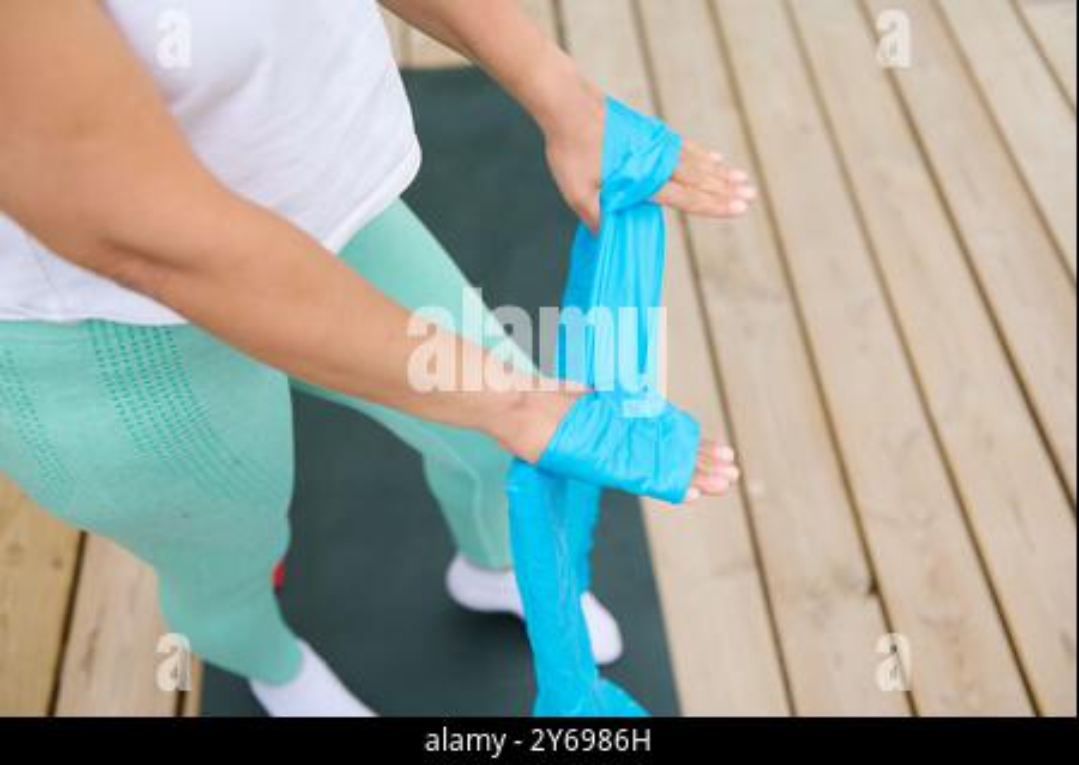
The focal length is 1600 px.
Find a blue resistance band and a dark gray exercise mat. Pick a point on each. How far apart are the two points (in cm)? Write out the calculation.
Blue resistance band: pixel (603, 416), depth ≈ 147.7 cm
Dark gray exercise mat: pixel (387, 492), depth ≈ 224.8 cm
Gap in the image plane ≈ 29.9 cm
Depth gap = 224.8 − 147.7 = 77.1 cm
Distance = √(gap in the image plane² + depth gap²) = √(29.9² + 77.1²) = 82.7 cm
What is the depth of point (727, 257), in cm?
250.4
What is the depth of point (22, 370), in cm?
140.0
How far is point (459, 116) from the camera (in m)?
2.774
